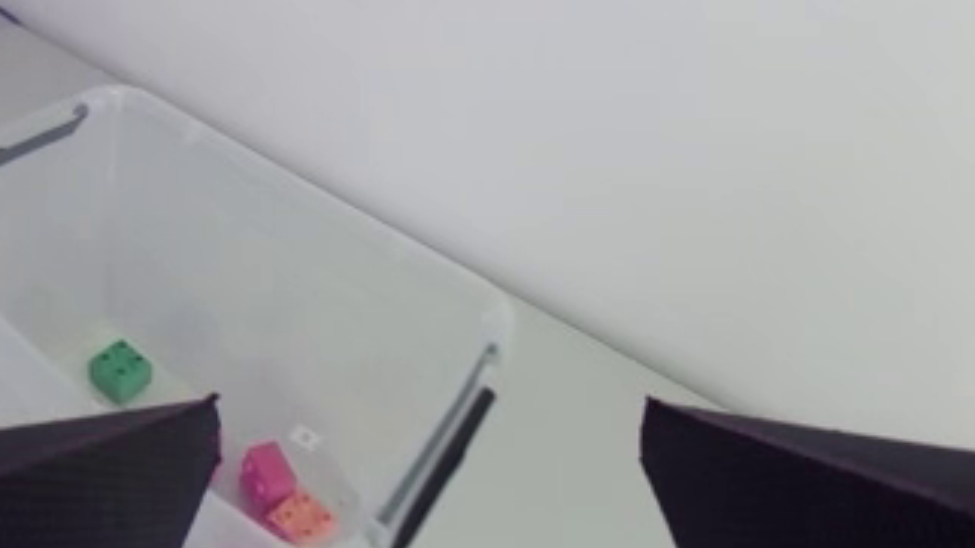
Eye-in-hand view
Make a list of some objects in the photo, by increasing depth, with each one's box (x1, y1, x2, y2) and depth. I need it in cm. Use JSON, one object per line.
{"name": "orange block", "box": [263, 490, 336, 548], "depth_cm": 36.7}
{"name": "pink block", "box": [239, 442, 297, 518], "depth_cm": 37.6}
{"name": "green block", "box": [88, 339, 154, 406], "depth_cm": 40.6}

